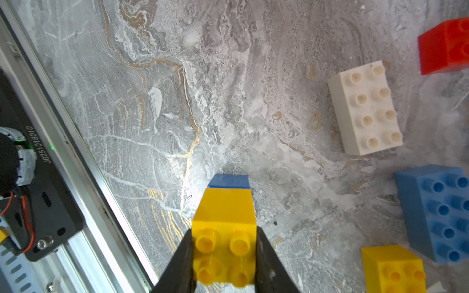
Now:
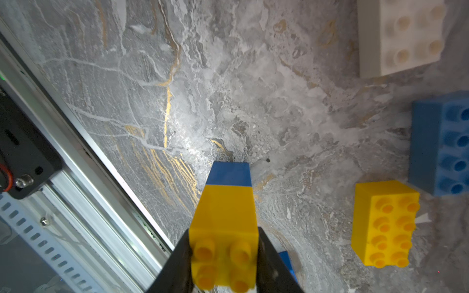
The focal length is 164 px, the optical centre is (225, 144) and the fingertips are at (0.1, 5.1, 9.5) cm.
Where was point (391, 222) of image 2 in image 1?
[402, 291]
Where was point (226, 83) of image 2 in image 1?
[236, 156]
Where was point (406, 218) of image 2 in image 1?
[415, 287]
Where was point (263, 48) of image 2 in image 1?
[265, 130]
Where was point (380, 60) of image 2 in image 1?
[357, 143]
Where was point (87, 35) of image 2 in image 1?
[128, 119]
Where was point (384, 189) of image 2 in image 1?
[388, 255]
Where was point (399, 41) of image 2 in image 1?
[367, 132]
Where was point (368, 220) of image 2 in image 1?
[380, 288]
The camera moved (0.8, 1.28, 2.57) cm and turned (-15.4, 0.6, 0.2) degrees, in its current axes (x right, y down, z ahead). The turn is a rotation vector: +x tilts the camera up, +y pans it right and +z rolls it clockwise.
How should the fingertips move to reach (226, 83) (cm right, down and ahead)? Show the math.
Match in image 1: (236, 156)
Lens distortion: small, but non-square pixels can throw off triangulation
Depth by eye ≈ 12.9 cm
Right of the camera ≈ 0.1 cm
Down from the camera ≈ -4.5 cm
Offset = (right, down, depth) - fingertips = (0.1, -4.5, 12.9) - (0.1, 5.1, 9.5) = (0.0, -9.6, 3.4) cm
Between the fingers? no
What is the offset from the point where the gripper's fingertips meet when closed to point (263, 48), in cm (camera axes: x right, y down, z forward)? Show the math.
Match in image 1: (265, 130)
Lens distortion: small, but non-square pixels can throw off triangulation
Depth by eye ≈ 12.0 cm
Right of the camera ≈ 2.8 cm
Down from the camera ≈ -6.6 cm
Offset = (right, down, depth) - fingertips = (2.8, -6.6, 12.0) - (0.1, 5.1, 9.5) = (2.7, -11.7, 2.5) cm
Between the fingers? no
